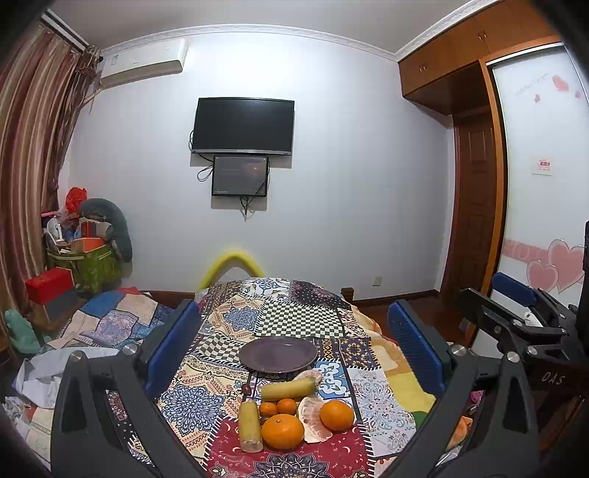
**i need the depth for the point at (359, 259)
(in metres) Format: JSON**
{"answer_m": 1.90}

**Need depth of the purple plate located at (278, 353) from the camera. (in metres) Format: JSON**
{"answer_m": 0.52}

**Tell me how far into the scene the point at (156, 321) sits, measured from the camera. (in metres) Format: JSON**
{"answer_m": 0.87}

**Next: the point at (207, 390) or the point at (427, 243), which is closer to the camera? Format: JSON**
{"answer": "point at (207, 390)"}

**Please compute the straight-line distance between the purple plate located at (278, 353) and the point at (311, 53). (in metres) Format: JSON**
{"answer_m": 2.13}

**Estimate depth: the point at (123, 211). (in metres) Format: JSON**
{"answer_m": 1.42}

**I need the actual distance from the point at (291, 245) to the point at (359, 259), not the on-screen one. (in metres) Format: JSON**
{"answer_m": 0.62}

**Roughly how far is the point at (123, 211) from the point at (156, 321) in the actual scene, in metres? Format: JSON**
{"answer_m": 1.08}

